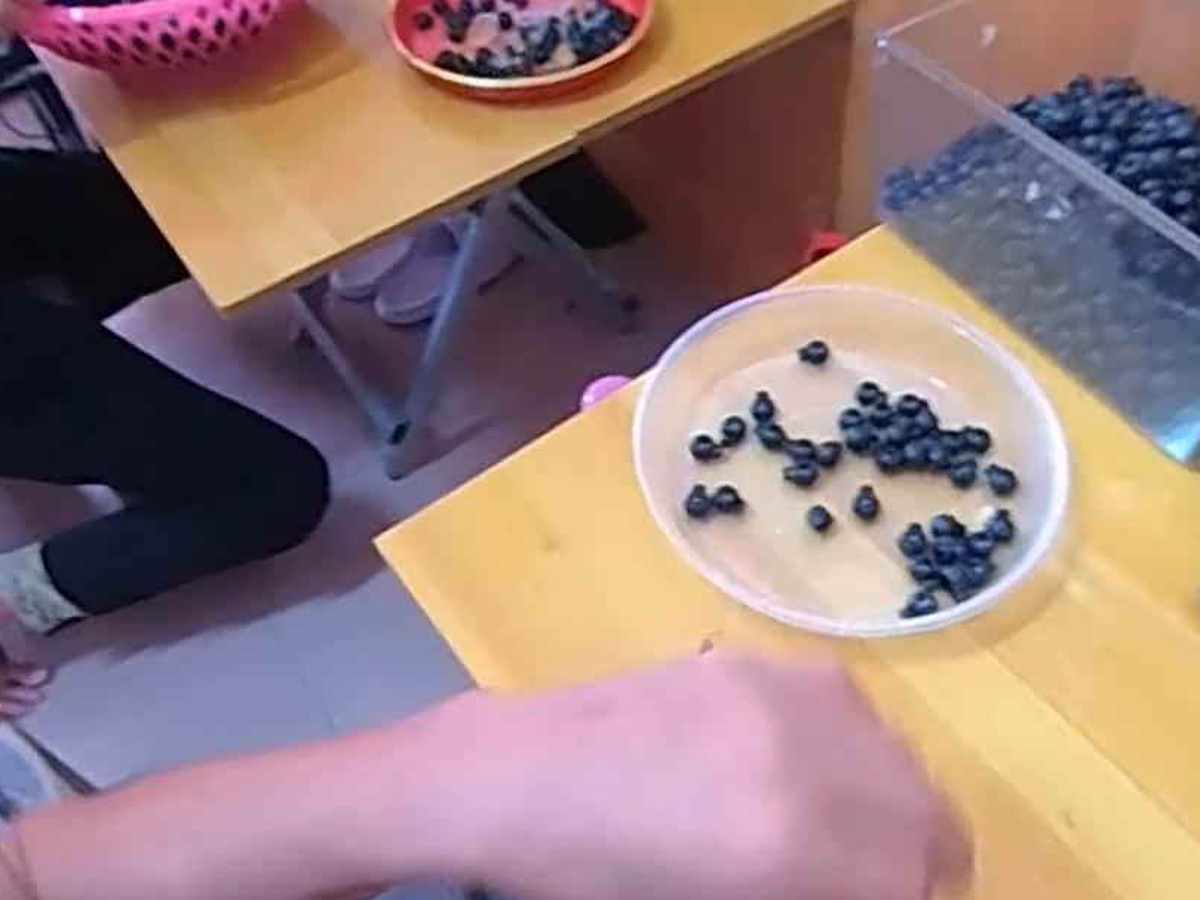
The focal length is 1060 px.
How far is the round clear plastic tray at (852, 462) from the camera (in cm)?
60.4
